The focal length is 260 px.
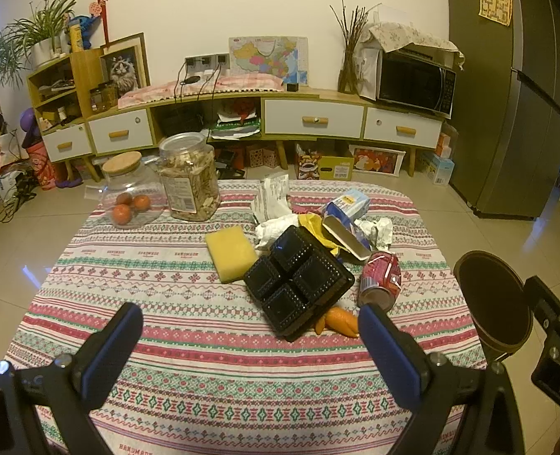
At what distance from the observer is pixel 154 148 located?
1138 millimetres

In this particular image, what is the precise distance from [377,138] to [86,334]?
1.309 metres

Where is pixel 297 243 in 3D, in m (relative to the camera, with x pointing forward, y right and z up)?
(0.310, 0.021, -0.019)

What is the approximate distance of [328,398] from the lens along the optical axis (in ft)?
0.767

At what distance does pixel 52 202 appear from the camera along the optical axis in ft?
3.489

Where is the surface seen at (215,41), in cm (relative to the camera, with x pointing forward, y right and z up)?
(102.4, -29.6, 96.2)

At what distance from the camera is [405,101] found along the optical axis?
98.4 cm

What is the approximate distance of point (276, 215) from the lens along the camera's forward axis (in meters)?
0.408

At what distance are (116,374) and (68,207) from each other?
1.457m

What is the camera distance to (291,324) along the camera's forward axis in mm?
272

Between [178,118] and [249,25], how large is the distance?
2.016 ft

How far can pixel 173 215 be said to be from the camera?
0.460 meters

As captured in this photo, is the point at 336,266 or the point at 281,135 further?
the point at 281,135

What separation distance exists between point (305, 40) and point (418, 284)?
1.259m

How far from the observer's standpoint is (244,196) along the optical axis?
20.38 inches

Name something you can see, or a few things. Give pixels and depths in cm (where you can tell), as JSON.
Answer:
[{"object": "brown bin", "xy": [493, 301]}, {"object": "crushed red can", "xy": [381, 274], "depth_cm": 34.3}, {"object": "blue carton", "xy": [346, 208]}, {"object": "patterned tablecloth", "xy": [186, 371], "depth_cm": 24.5}, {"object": "black plastic tray", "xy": [298, 278], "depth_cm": 28.9}]

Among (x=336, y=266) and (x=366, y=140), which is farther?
(x=366, y=140)
